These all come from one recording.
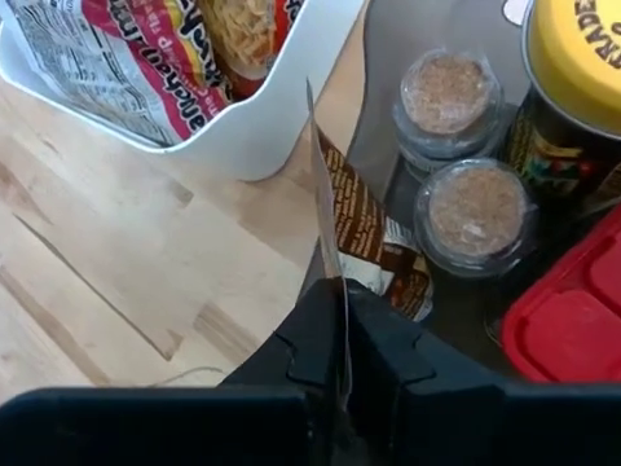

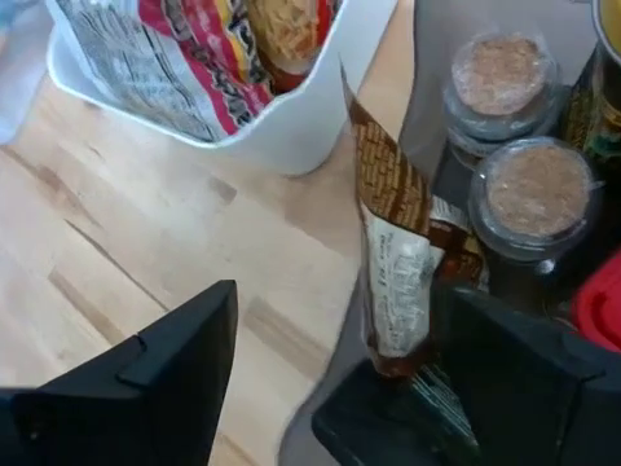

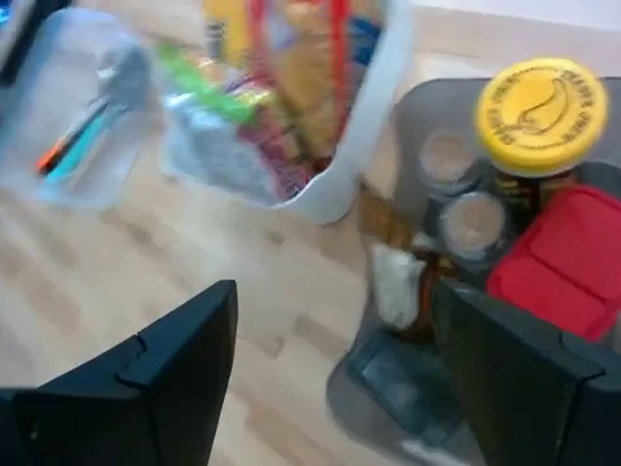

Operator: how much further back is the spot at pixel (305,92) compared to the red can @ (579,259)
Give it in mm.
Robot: approx. 92 mm
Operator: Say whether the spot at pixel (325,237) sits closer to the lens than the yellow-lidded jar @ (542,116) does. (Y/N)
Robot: N
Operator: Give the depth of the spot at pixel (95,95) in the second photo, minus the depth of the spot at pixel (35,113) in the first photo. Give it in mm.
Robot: -105 mm
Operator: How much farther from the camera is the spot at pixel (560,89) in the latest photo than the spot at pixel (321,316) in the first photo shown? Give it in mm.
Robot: 91 mm
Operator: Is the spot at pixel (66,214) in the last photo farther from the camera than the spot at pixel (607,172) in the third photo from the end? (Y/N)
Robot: Y
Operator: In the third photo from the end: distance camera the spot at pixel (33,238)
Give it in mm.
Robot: approx. 286 mm
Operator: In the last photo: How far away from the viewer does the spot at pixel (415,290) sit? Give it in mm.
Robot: approx. 222 mm
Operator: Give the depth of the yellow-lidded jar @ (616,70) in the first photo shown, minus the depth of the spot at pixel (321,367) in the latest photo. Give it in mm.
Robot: -233 mm
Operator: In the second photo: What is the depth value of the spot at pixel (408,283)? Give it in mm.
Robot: approx. 121 mm
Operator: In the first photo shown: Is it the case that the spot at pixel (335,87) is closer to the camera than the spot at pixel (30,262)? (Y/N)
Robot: Y
